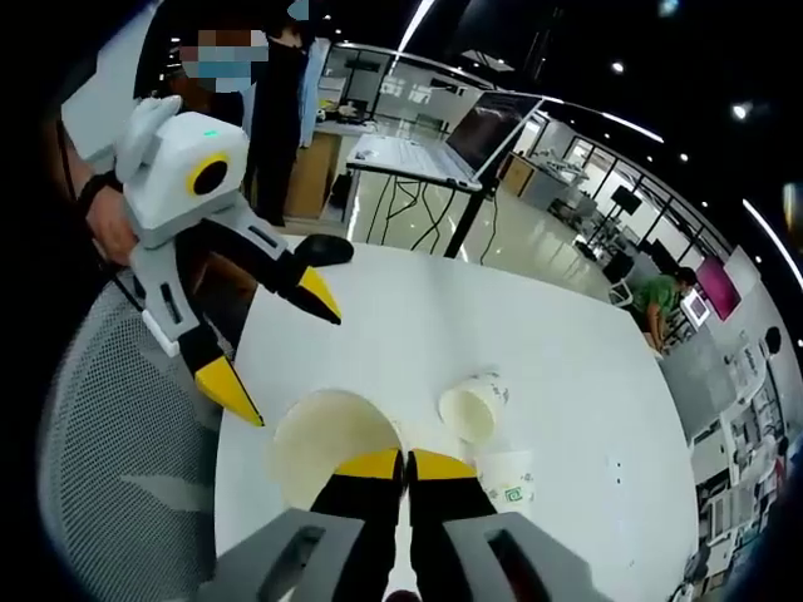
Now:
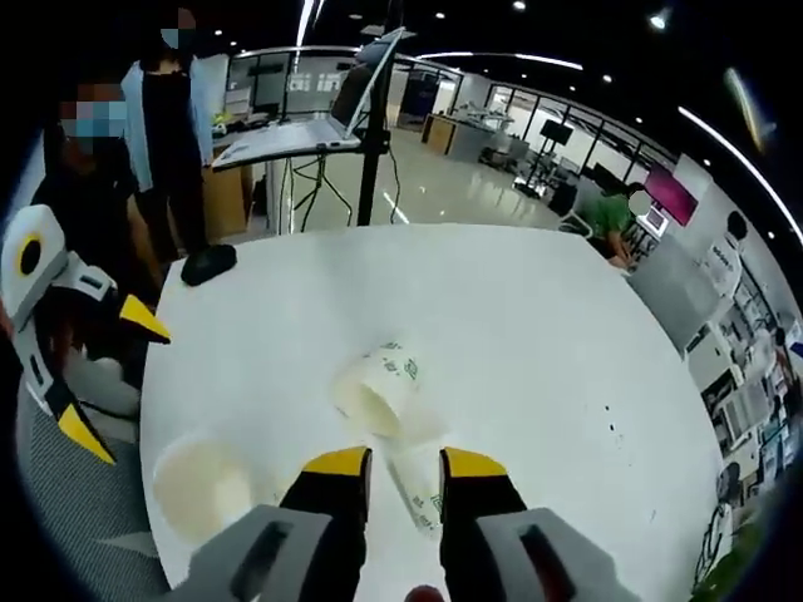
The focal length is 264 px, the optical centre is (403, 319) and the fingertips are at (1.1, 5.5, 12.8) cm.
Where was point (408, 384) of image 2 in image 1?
[501, 406]
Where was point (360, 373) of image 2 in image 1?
[476, 390]
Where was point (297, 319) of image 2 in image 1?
[410, 330]
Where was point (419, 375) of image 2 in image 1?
[507, 402]
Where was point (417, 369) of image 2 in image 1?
[508, 397]
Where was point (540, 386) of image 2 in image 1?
[577, 433]
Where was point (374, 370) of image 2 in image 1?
[483, 390]
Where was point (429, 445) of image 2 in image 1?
[498, 456]
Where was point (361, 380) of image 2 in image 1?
[476, 395]
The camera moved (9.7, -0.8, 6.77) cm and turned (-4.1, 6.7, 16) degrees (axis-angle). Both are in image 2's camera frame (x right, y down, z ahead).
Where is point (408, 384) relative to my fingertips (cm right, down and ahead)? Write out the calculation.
In image 1: (501, 406)
Lens distortion: too large to triangulate
Depth: about 22.5 cm
Right of the camera = (x - centre x) * depth / focal length = (408 - 403) * 22.5 / 264 = 0.4 cm
Down from the camera = (y - centre y) * depth / focal length = (384 - 319) * 22.5 / 264 = 5.5 cm
From the fingertips = (right, down, depth) - fingertips = (0.4, 5.5, 22.5) - (1.1, 5.5, 12.8) = (-0.7, 0.0, 9.7) cm
Between the fingers? no
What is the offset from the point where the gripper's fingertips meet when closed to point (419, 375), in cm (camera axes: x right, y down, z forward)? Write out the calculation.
In image 1: (507, 402)
Lens distortion: too large to triangulate
Depth: about 24.6 cm
Right of the camera = (x - centre x) * depth / focal length = (419 - 403) * 24.6 / 264 = 1.5 cm
Down from the camera = (y - centre y) * depth / focal length = (375 - 319) * 24.6 / 264 = 5.2 cm
From the fingertips = (right, down, depth) - fingertips = (1.5, 5.2, 24.6) - (1.1, 5.5, 12.8) = (0.4, -0.3, 11.8) cm
Between the fingers? no
